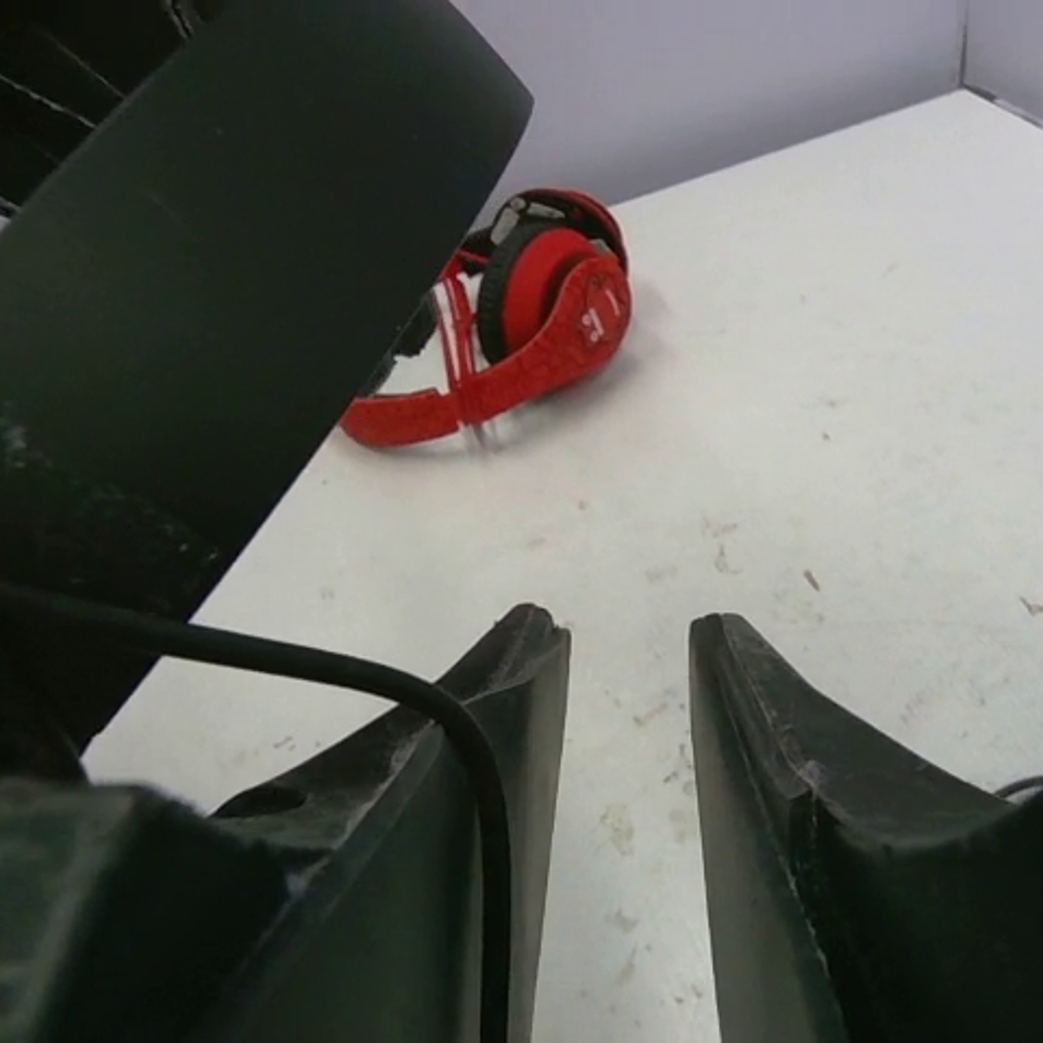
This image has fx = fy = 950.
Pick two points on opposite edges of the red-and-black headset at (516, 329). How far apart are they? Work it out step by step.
Physical span: about 16.1 cm
Edges: (444, 433), (603, 207)
Apparent span = sqrt((603 - 444)^2 + (433 - 207)^2) = 276 px
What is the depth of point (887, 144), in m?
0.707
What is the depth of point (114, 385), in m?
0.061
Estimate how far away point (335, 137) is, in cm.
6.9
